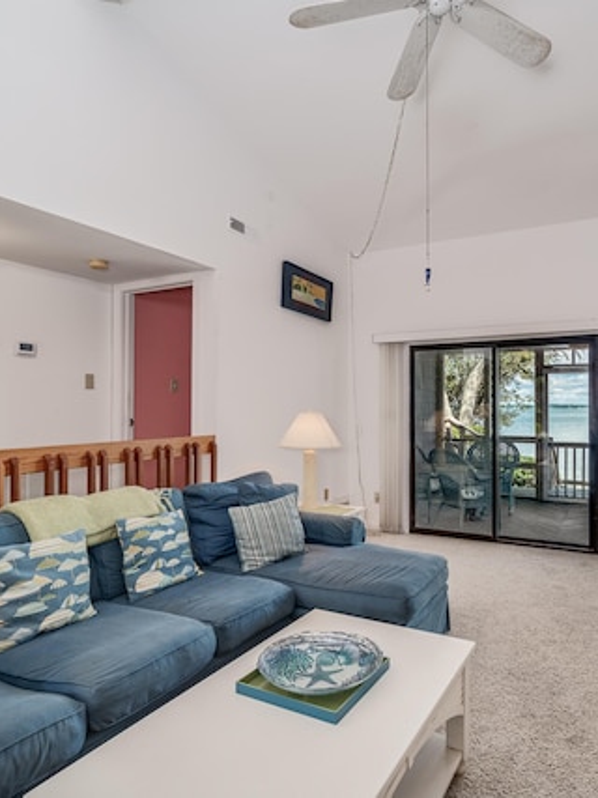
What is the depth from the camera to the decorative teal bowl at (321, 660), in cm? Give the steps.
Opposite edges: (257, 659), (385, 659)
Actual size across the line of sight: about 39.6 cm
Apparent size = 385 - 257 = 128 px
Focal length: about 520 px
Depth = focal length * actual size / apparent size = 520 * 39.6 / 128 = 160.9 cm
